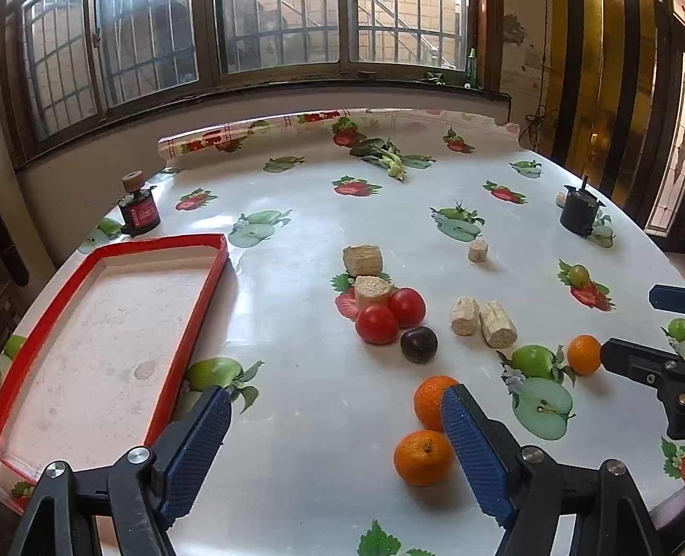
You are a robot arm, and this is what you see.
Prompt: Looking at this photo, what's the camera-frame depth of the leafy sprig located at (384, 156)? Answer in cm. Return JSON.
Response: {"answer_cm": 58.1}

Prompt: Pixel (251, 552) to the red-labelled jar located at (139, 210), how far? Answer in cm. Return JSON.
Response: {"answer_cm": 45.6}

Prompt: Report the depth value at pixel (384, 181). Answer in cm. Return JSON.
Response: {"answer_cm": 52.9}

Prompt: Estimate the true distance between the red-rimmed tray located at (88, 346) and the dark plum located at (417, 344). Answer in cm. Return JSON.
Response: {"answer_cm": 31.5}

